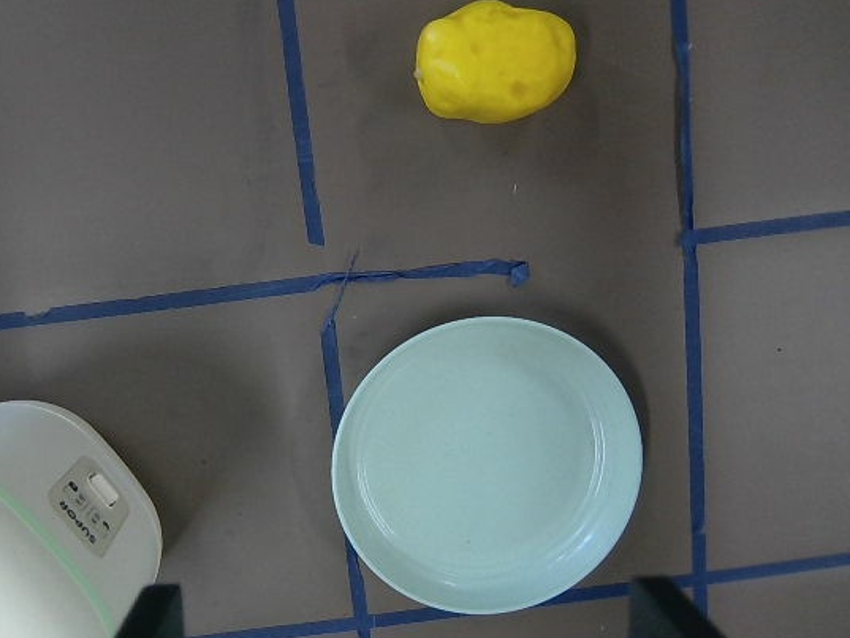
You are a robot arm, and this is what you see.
### Across the image, toward the button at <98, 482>, which way does the plate at <489, 442> need to go? Left or right?
A) left B) right
A

### At a 5.8 inches opening, is the plate at <489, 442> narrow enough for the gripper fingers?
A) Yes B) No
B

